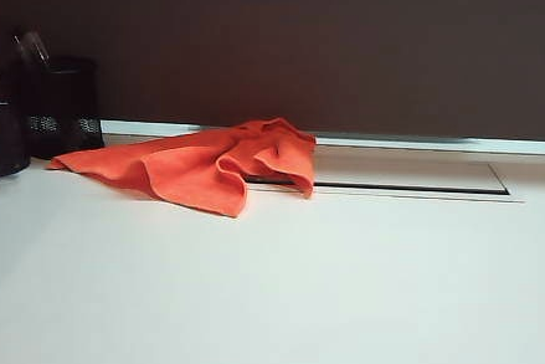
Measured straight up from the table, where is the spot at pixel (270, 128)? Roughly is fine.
It's 3 centimetres up.
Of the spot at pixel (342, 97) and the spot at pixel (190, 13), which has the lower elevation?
The spot at pixel (342, 97) is lower.
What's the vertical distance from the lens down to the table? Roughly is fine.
It's 24 centimetres up.
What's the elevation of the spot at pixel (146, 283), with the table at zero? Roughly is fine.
Its height is 0 centimetres.
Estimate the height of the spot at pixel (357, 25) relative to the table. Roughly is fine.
Its height is 15 centimetres.
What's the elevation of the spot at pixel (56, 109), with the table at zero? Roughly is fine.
It's 5 centimetres up.
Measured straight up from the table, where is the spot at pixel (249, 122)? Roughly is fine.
Its height is 3 centimetres.
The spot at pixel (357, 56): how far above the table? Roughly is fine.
Its height is 11 centimetres.
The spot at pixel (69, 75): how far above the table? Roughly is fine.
It's 9 centimetres up.
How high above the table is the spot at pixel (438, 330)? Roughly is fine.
Its height is 0 centimetres.
